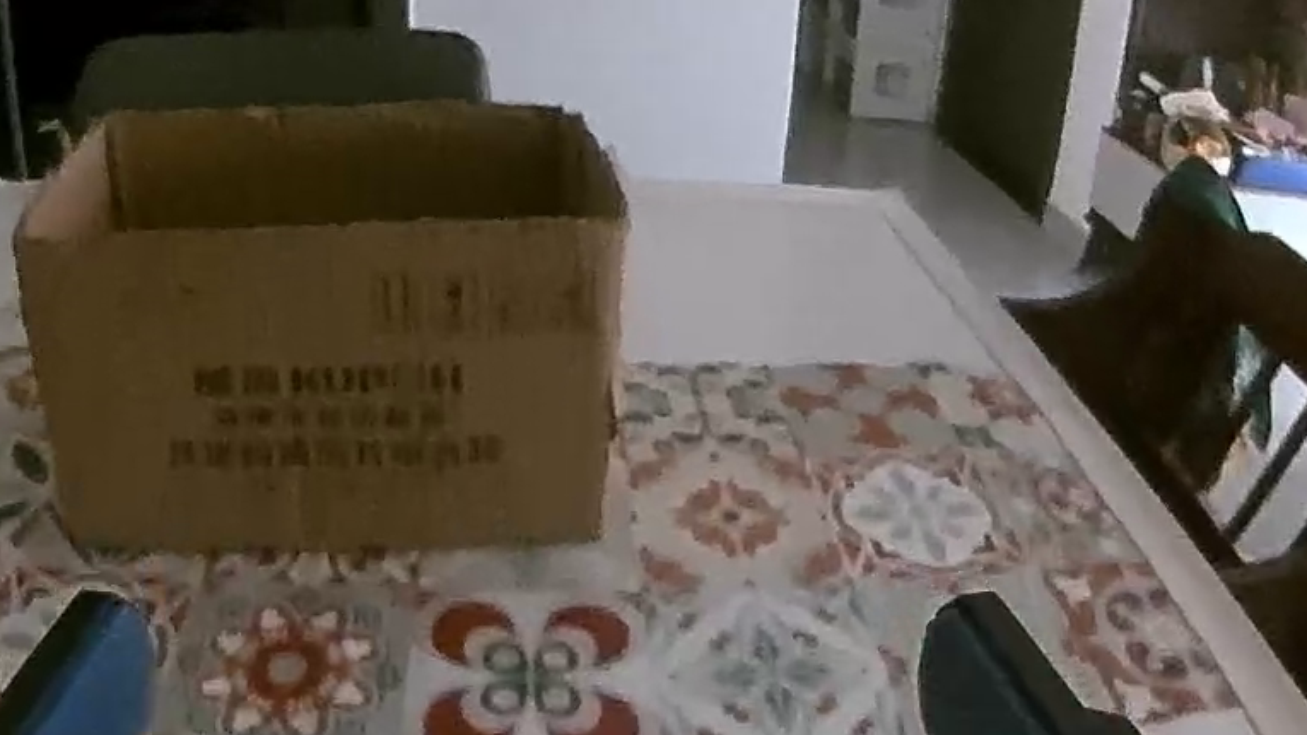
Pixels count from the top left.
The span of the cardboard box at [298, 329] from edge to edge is 0.23m.
